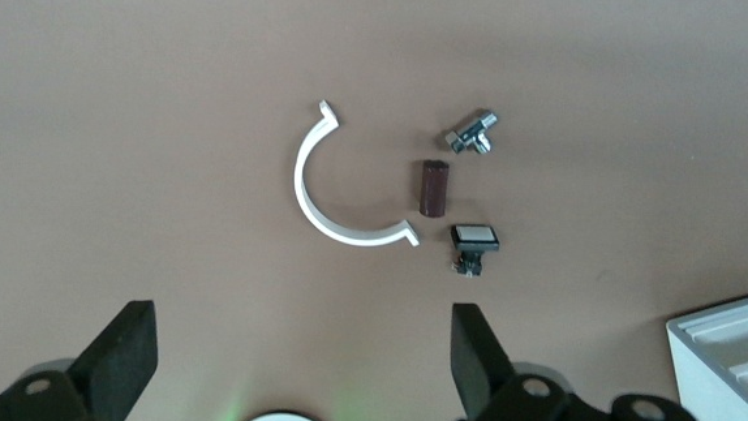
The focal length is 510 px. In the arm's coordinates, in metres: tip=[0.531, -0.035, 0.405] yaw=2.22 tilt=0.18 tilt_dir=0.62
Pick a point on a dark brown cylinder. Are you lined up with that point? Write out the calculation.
Dark brown cylinder: at (437, 171)
Where the gripper would land: (327, 99)
Offset right in the image ≈ 0.120 m
Offset up in the image ≈ -0.080 m
Image right, in the arm's axes = (cos(yaw), sin(yaw)) = (cos(2.22), sin(2.22)) = (-0.605, 0.797)
Image up, in the arm's axes = (-sin(yaw), cos(yaw)) = (-0.797, -0.605)
Move = offset right × image right + offset up × image up = 0.120 × (-0.605, 0.797) + (-0.080) × (-0.797, -0.605) = (-0.009, 0.144) m
Target = tip + move = (0.531, -0.035) + (-0.009, 0.144) = (0.522, 0.109) m
Distance to move = √((-0.009)² + 0.144²) = 0.144 m
Lined up (within 0.02 m)? 0.144 ≥ 0.02, so no
